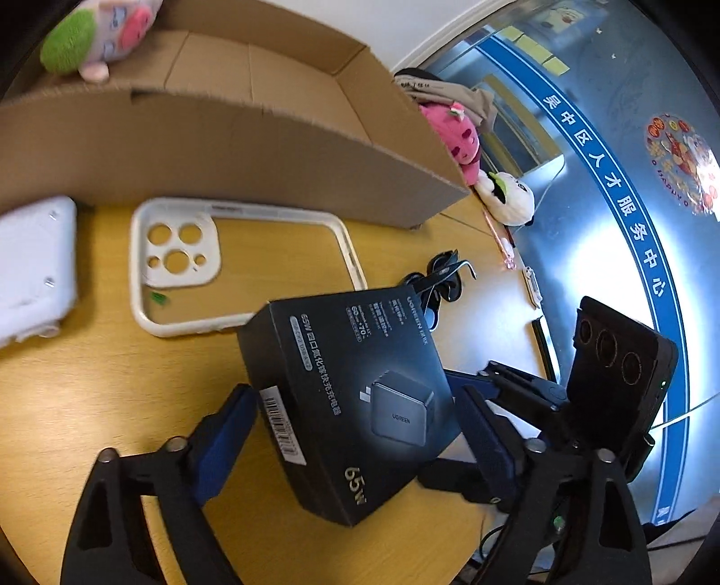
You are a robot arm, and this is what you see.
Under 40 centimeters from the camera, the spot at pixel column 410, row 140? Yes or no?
Yes.

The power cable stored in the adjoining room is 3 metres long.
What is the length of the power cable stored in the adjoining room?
The power cable is 3 metres long.

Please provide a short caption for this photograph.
A robotic gripper is positioned around a black charger box on a wooden table, near a phone case and an open carton.

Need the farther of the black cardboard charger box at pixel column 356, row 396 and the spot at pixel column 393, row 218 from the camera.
The spot at pixel column 393, row 218.

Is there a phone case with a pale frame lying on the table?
Yes, there is.

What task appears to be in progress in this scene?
The gripper appears to be grasping or placing a black product box on the table.

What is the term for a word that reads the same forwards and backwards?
A palindrome.

